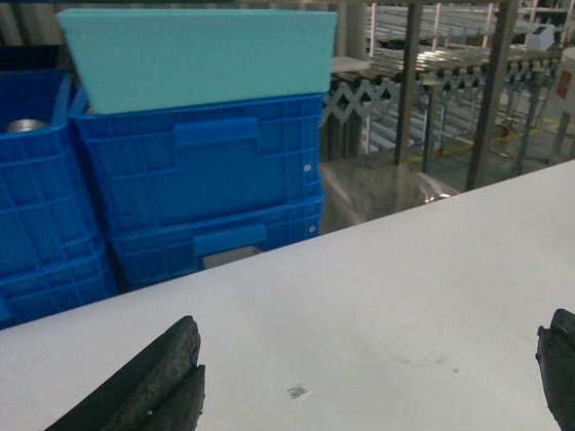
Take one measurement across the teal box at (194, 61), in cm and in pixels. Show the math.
True span ≈ 30.3 cm
Edge pixels: (73, 61), (333, 61)
Span in the image = 333 - 73 = 260 px
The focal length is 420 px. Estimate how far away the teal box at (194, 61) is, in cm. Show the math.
Distance = focal length * true span / span in the image = 420 * 30.3 / 260 = 48.9 cm
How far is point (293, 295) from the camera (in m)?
0.529
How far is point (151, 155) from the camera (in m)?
0.516
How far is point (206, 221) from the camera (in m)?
0.587
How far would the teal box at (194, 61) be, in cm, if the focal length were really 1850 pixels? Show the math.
Distance = focal length * true span / span in the image = 1850 * 30.3 / 260 = 215.6 cm
